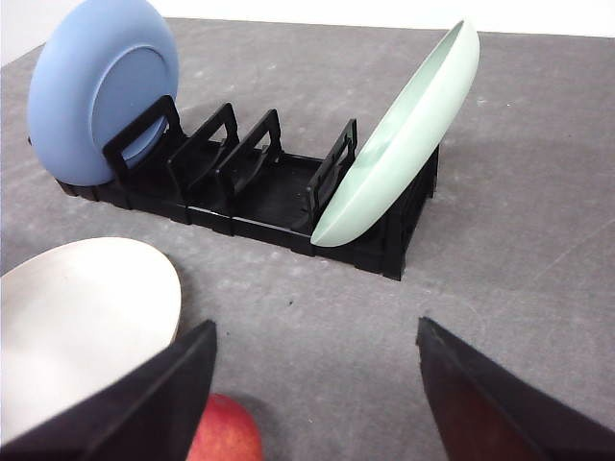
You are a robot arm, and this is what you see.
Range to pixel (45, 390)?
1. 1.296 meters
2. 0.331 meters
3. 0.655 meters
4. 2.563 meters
2

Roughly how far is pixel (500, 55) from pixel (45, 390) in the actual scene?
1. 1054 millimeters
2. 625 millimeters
2

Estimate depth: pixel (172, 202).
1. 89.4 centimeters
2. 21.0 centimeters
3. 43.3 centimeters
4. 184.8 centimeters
3

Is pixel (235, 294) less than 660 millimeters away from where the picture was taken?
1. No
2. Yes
2

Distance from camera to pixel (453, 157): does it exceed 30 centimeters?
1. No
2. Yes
2

